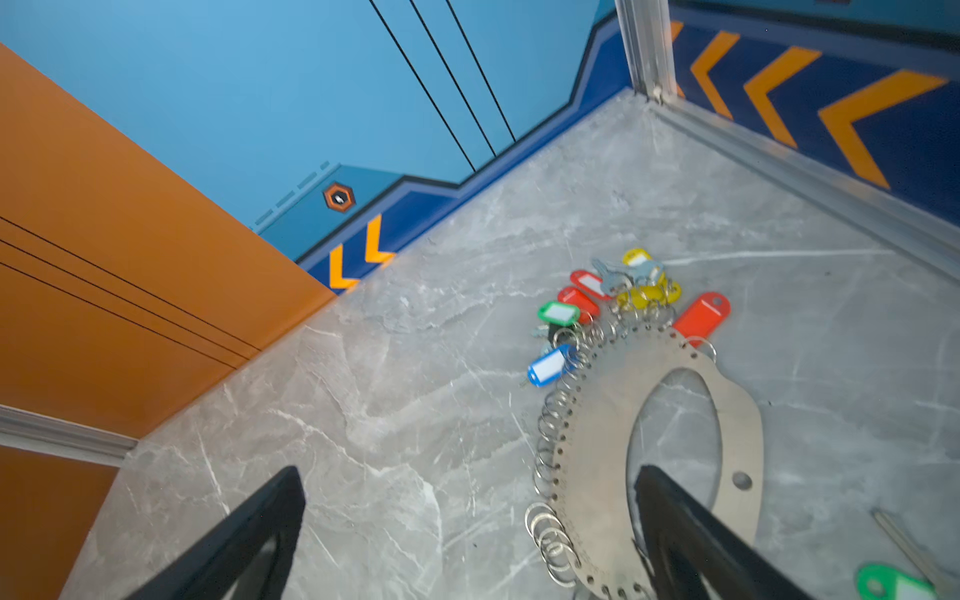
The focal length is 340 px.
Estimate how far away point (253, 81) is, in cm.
39.5
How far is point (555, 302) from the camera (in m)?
0.328
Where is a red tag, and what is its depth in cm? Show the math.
Pixel: (571, 296)
Opposite edges: (564, 288), (591, 316)
Size in pixels = sqrt((591 - 564)^2 + (316 - 288)^2) = 39 px
Physical size ≈ 3.8 cm
Depth = focal length * physical size / size in pixels = 340 * 3.8 / 39 = 33.1 cm
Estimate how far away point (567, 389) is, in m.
0.281
